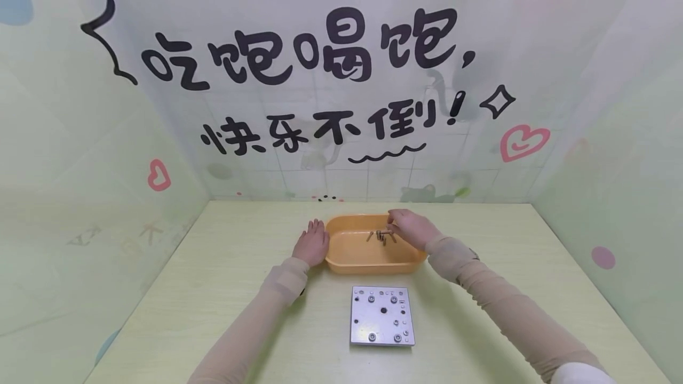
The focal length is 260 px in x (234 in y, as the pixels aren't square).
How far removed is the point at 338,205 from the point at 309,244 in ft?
0.807

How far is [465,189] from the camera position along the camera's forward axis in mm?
750

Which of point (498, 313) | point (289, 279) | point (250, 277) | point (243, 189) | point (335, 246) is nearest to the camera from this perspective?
point (498, 313)

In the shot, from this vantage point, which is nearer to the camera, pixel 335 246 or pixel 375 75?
pixel 375 75

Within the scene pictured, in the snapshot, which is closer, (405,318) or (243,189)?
(405,318)

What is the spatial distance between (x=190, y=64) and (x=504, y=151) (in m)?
0.745

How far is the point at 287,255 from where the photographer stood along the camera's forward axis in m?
0.614

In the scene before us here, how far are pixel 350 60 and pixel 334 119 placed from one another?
0.139 m

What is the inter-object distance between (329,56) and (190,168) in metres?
0.468

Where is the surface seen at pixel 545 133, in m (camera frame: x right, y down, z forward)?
(0.479, -0.155, 0.630)

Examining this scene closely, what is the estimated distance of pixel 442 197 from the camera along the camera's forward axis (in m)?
0.780

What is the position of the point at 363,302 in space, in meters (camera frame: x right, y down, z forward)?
(0.025, 0.248, 0.511)

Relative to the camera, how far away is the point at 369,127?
0.602 metres

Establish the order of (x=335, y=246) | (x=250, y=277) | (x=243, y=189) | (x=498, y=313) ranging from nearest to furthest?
(x=498, y=313) < (x=250, y=277) < (x=335, y=246) < (x=243, y=189)

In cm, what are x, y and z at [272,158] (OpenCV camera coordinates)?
(-20.7, -9.4, 67.7)

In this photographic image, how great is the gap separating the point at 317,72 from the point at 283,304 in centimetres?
49.2

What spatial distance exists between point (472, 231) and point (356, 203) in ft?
1.103

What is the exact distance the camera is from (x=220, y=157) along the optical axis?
68.1 cm

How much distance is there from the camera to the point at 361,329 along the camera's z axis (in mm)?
469

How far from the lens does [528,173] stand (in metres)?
0.706

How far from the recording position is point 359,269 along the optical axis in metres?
0.589

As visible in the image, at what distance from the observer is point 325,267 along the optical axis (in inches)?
24.40

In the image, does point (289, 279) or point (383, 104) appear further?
point (383, 104)
